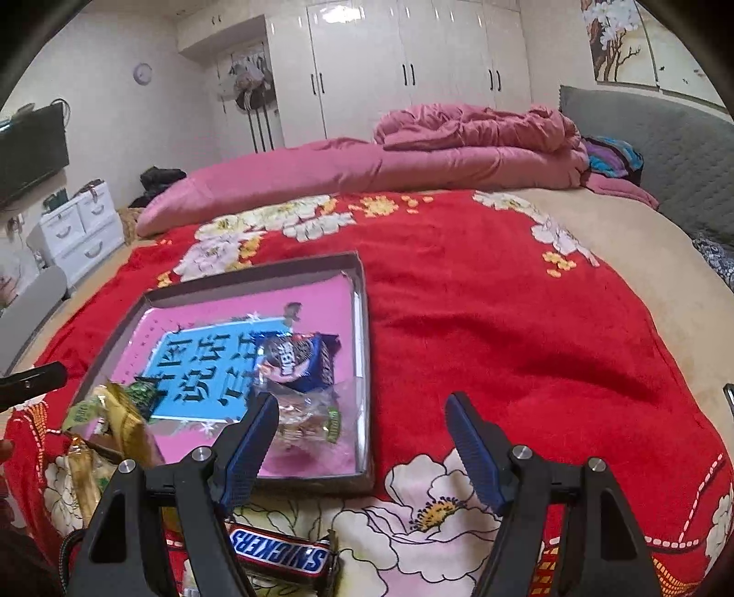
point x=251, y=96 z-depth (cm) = 223.9
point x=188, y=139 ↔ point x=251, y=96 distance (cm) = 89.4
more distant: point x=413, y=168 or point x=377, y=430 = point x=413, y=168
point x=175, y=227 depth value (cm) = 62.8
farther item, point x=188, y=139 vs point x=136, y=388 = point x=188, y=139
